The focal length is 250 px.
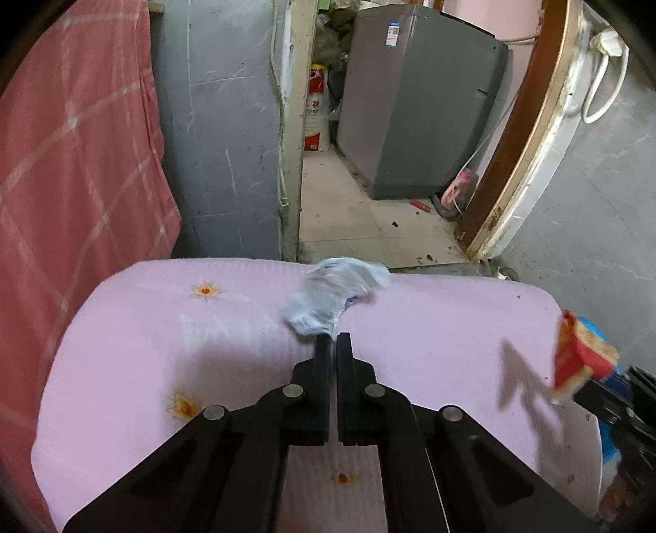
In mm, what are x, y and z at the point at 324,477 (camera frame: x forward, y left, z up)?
(85, 2, -88)

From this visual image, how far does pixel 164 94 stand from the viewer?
269 millimetres

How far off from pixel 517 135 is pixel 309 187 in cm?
87.0

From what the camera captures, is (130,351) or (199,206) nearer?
(130,351)

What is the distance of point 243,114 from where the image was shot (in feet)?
1.164

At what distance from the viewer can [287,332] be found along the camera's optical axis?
0.120 meters

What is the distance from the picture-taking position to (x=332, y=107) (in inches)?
45.33

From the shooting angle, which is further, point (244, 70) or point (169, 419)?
point (244, 70)

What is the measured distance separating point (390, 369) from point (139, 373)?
127mm

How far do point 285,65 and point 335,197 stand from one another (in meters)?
0.739

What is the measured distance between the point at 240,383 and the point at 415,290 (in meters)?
0.129

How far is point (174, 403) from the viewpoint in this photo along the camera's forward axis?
0.078 m

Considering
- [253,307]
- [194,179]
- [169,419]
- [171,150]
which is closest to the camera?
[169,419]

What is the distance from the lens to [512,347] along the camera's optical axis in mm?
152

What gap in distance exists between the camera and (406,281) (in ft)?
0.584

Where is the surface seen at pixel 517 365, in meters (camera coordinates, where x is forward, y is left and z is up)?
(0.142, -0.142, -0.068)

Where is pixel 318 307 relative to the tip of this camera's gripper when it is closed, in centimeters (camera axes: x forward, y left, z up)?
(0.1, 0.6, 1.9)

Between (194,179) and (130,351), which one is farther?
(194,179)

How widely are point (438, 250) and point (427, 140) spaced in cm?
44.6

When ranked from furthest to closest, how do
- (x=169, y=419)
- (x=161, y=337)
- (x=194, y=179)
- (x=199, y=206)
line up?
(x=199, y=206) → (x=194, y=179) → (x=161, y=337) → (x=169, y=419)

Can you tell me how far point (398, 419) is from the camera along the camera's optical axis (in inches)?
2.50

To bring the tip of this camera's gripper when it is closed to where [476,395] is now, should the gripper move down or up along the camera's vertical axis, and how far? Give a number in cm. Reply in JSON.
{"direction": "down", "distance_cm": 4.0}

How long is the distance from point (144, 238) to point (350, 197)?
90.5 cm

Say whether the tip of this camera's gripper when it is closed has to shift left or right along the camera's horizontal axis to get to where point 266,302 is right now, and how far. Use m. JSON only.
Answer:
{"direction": "left", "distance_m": 0.033}

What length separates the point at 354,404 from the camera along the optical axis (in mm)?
72

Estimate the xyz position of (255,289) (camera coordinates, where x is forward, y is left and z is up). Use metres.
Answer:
(0.133, 0.040, -0.007)

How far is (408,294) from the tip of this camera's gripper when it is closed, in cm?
6.8
